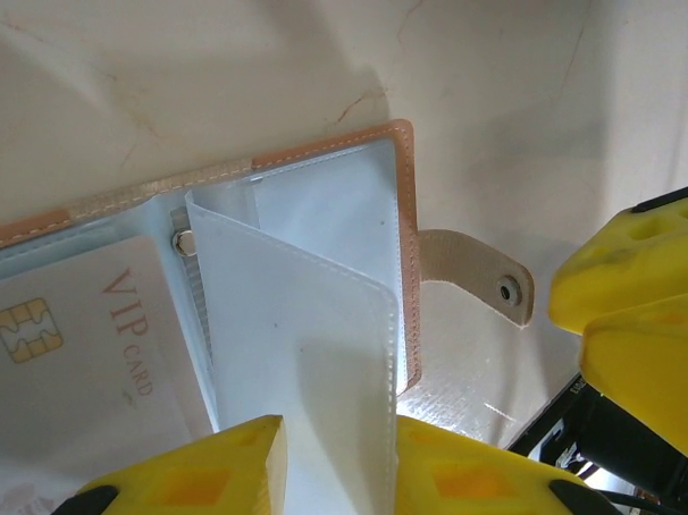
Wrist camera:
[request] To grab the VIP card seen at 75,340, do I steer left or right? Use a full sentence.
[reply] To center on the VIP card seen at 75,340, the arm must translate left.
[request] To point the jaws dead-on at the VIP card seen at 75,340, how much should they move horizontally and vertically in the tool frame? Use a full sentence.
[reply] In the tool frame, pointing the fingers straight at the VIP card seen at 75,340 calls for a shift of 0.052 m left and 0.020 m up.
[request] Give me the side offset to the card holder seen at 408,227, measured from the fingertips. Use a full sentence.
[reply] The TCP must translate sideways to align with the card holder seen at 408,227, by 0.026 m right.
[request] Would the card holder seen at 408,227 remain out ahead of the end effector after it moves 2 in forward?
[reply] Yes
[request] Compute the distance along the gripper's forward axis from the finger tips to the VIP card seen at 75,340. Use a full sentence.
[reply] The VIP card seen at 75,340 lies ahead of the gripper tips, along the gripper axis, by 0.005 m.
